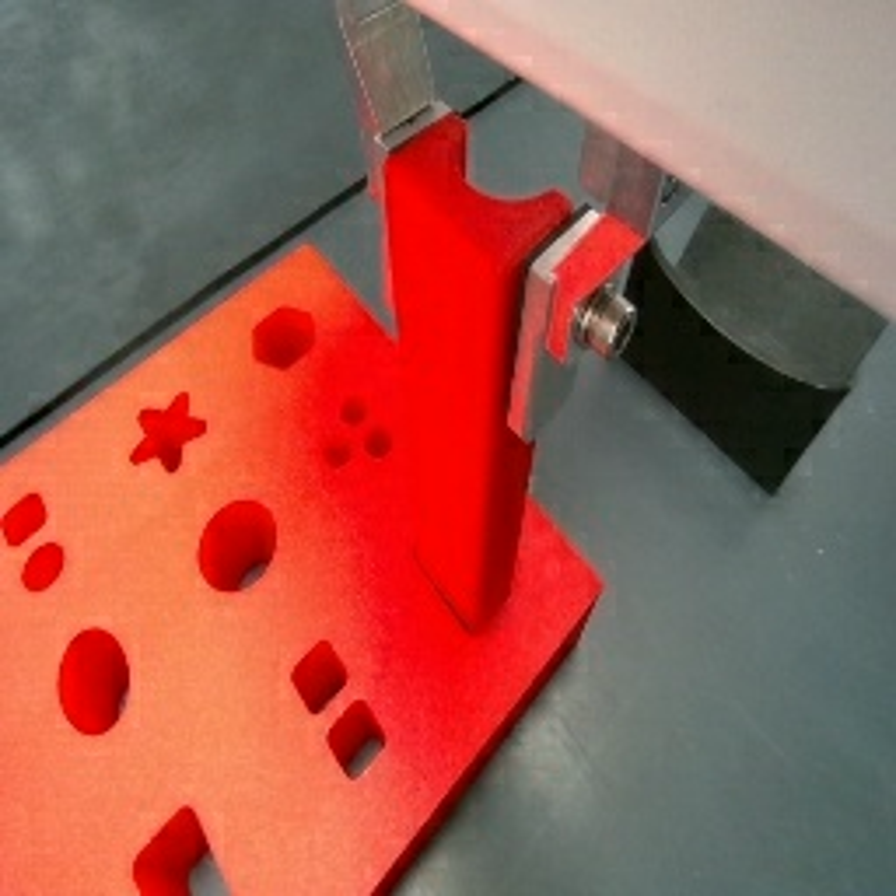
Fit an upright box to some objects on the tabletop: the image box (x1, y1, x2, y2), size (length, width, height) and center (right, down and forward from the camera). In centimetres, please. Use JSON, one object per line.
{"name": "black curved object", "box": [623, 245, 850, 494], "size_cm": [11.4, 1.1, 6.0], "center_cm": [14.9, -3.0, 31.8]}

